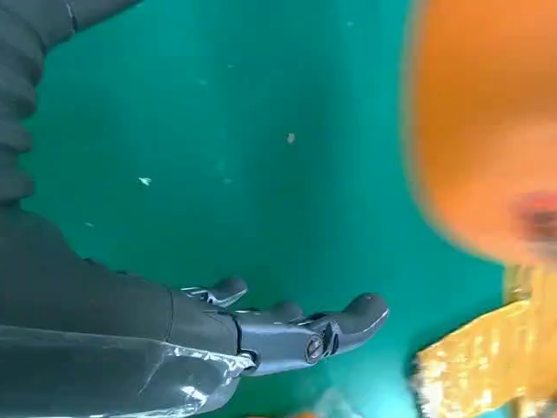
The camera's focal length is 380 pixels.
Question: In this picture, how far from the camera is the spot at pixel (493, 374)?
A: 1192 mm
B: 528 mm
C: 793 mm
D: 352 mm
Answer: D: 352 mm

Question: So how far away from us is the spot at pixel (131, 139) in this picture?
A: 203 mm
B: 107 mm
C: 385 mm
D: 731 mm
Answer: A: 203 mm

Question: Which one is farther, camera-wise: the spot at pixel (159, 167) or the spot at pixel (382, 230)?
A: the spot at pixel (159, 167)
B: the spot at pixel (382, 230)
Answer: B: the spot at pixel (382, 230)

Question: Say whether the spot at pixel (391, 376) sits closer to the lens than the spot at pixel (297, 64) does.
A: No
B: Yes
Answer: A: No

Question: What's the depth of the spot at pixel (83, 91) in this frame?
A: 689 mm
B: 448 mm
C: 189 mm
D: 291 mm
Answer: C: 189 mm

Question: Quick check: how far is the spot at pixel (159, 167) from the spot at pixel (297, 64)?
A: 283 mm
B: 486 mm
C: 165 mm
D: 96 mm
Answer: D: 96 mm

